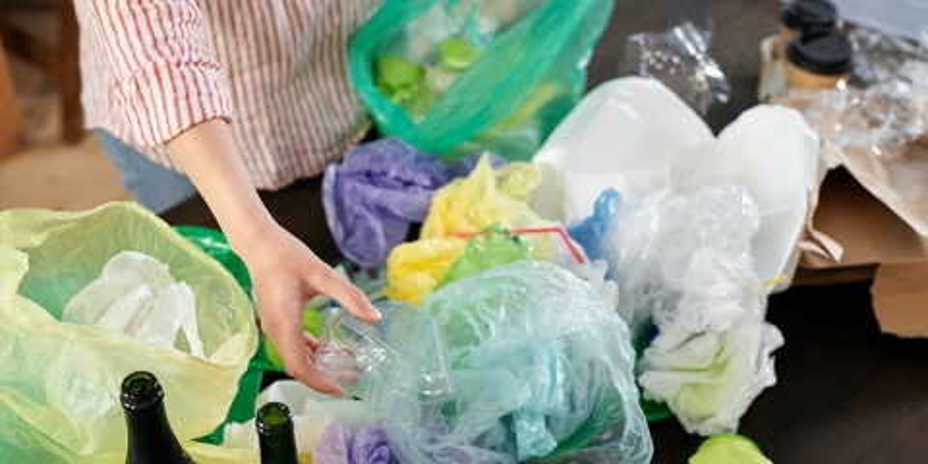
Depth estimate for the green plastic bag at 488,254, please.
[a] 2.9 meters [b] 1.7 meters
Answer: [b]
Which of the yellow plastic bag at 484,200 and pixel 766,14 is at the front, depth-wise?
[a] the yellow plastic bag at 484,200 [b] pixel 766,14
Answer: [a]
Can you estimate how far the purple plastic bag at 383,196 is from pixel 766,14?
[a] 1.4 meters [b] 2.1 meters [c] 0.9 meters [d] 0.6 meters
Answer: [c]
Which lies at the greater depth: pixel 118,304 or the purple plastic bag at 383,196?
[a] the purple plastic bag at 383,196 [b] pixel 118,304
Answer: [a]
